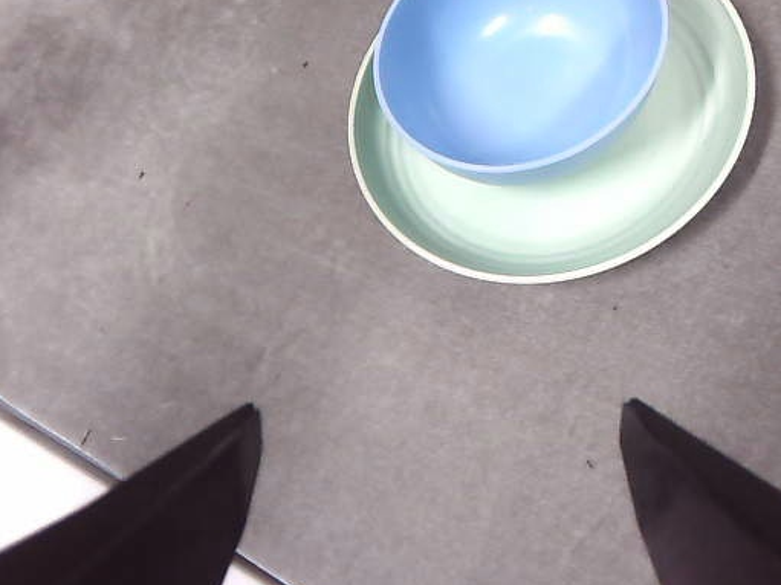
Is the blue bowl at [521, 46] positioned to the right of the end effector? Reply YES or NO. YES
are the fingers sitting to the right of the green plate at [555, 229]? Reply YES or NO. NO
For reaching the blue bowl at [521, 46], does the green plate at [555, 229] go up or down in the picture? up
